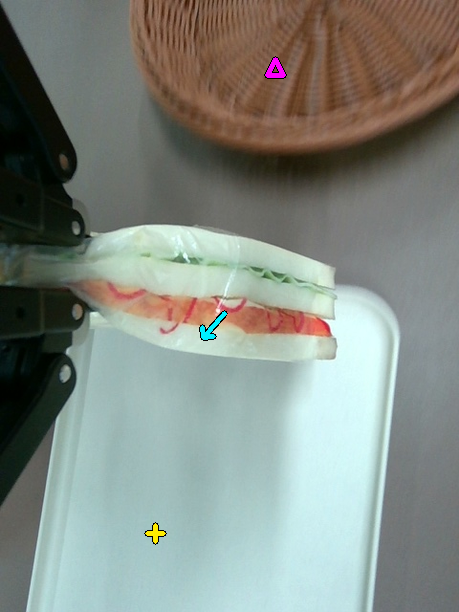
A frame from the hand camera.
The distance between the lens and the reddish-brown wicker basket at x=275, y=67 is 289 millimeters.
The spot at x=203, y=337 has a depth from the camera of 124 millimeters.
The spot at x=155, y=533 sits 291 millimeters from the camera.
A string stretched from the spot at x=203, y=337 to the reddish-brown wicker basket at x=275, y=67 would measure 263 millimeters.
